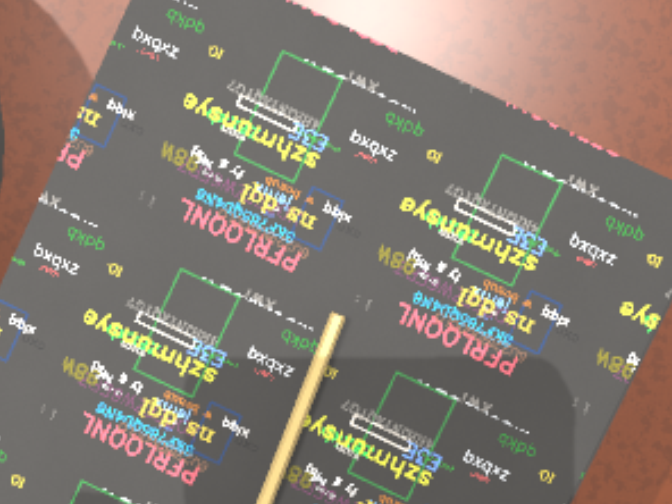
Q1. How much distance lies between the book at (196, 378) and the point at (234, 78), point to point? Report lengths in mm. Format: JSON
A1. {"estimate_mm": 64}

Q2. Check: the point at (234, 78) nearer than 400 mm to camera? Format: JSON
A2. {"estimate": true}

Q3. How far off is the point at (368, 280) from whoever took this picture? Report lengths in mm. Format: JSON
A3. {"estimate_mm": 251}

Q4. dist the point at (368, 280) to the point at (350, 207)? Report lengths in mm. Format: JSON
A4. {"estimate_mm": 16}

